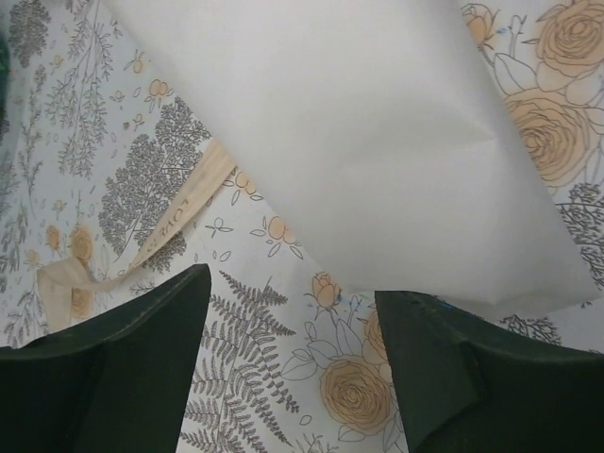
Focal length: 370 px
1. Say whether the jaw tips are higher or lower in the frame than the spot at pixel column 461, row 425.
higher
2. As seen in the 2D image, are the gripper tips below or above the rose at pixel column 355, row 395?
above
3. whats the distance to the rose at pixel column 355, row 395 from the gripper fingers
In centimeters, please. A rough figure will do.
9
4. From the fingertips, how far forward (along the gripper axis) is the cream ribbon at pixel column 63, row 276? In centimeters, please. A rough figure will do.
7
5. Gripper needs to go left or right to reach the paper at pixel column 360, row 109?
right
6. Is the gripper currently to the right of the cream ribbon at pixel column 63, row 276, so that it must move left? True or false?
true
